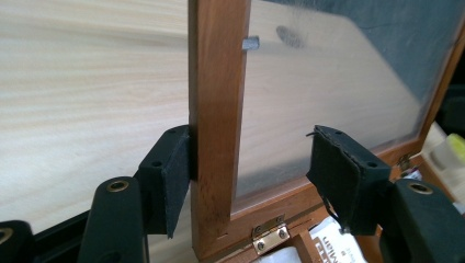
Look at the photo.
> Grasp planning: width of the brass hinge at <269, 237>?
1.1 centimeters.
